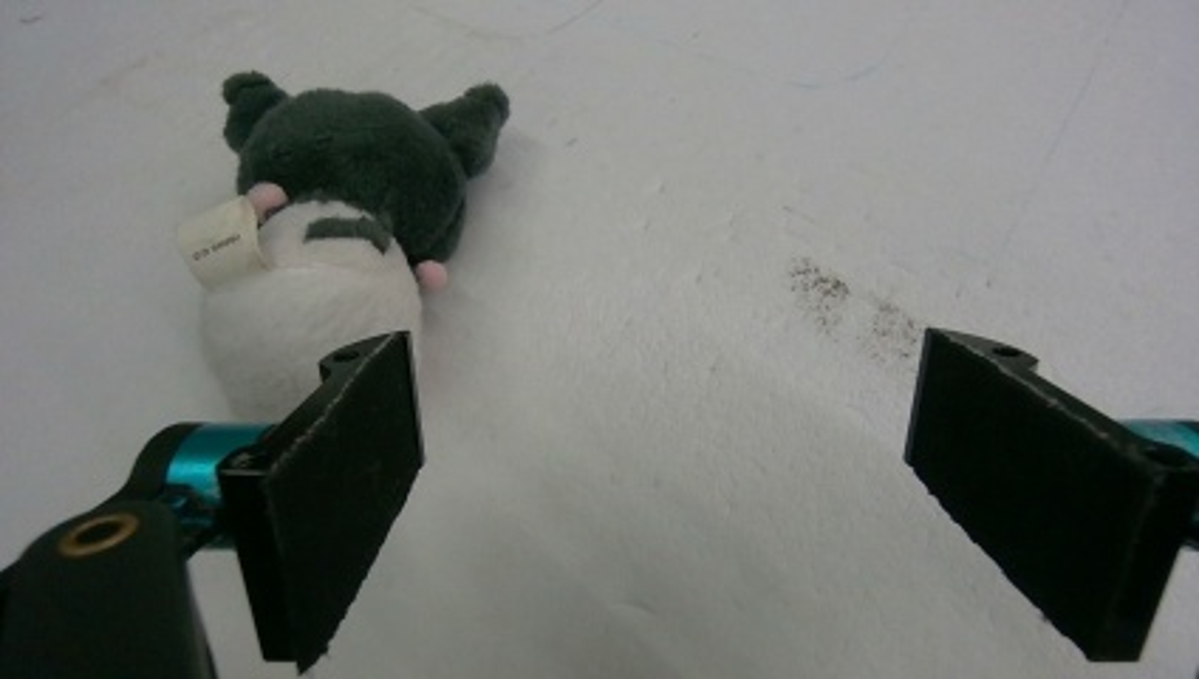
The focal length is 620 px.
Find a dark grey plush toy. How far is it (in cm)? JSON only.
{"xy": [337, 145], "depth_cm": 16.0}
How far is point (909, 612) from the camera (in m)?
0.136
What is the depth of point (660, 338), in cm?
18.2
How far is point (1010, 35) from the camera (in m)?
0.260
